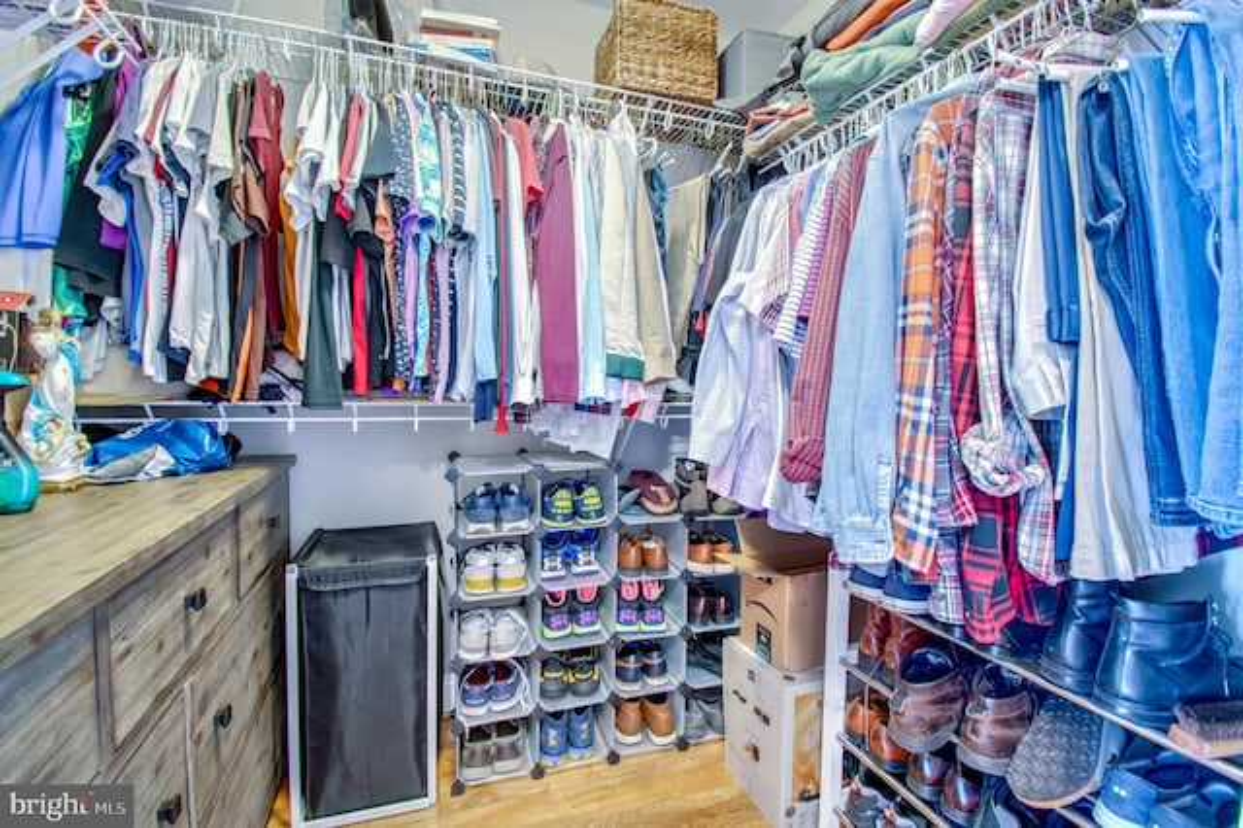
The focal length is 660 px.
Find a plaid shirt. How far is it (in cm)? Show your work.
Location: (995, 517)
Endpoints: (964, 98), (991, 642)
Size in the image = √((991 − 964)² + (642 − 98)²) = 545 px
Physical size ≈ 72.5 cm
Distance = focal length × physical size / size in the image = 660 × 72.5 / 545 = 87.8 cm
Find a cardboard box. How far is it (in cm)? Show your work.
Location: (783, 595)
Endpoints: (762, 519), (795, 669)
Size in the image = √((795 − 762)² + (669 − 519)²) = 154 px
Physical size ≈ 35.3 cm
Distance = focal length × physical size / size in the image = 660 × 35.3 / 154 = 151.3 cm
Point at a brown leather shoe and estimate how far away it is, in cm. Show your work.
Location: (927, 700)
Endpoints: (915, 751), (939, 650)
Size in the image = √((939 − 915)² + (751 − 650)²) = 104 px
Physical size ≈ 18.0 cm
Distance = focal length × physical size / size in the image = 660 × 18.0 / 104 = 114.2 cm
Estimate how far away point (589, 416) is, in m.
1.578
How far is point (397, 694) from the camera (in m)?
1.465
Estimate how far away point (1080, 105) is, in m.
0.825
